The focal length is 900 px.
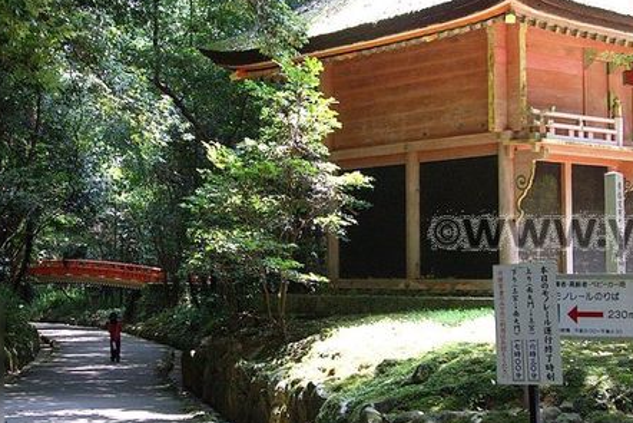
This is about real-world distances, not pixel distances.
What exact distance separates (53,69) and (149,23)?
375 inches

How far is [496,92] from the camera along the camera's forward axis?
17.4 metres

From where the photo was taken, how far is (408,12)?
58.2ft

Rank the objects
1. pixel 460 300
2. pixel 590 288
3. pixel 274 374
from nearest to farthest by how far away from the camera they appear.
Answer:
pixel 590 288 < pixel 274 374 < pixel 460 300

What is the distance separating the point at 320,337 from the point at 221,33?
13.9 metres

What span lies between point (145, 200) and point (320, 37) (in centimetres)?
1182

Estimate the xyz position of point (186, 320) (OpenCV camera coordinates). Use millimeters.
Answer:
(-3895, 3269, 27071)

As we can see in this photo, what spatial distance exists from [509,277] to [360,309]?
41.9 ft

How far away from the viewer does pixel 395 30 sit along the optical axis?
1805cm

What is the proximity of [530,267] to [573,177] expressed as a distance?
548 inches

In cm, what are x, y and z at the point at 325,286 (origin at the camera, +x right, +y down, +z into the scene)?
(20, 164, 1991)

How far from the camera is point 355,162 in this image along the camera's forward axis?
1995 cm

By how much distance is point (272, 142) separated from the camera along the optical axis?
52.2 ft

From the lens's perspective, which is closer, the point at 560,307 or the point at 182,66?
the point at 560,307

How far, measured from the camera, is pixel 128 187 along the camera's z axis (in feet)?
89.4

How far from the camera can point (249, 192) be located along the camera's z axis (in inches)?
595

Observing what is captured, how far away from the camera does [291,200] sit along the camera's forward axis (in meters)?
15.2

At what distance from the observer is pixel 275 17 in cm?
1539

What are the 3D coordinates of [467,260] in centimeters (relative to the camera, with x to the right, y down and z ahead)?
(298, 96, 1789)

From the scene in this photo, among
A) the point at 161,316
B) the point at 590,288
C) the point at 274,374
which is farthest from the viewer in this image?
the point at 161,316

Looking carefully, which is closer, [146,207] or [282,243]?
[282,243]

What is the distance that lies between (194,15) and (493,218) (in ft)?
39.8

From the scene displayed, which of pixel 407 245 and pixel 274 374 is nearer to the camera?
pixel 274 374
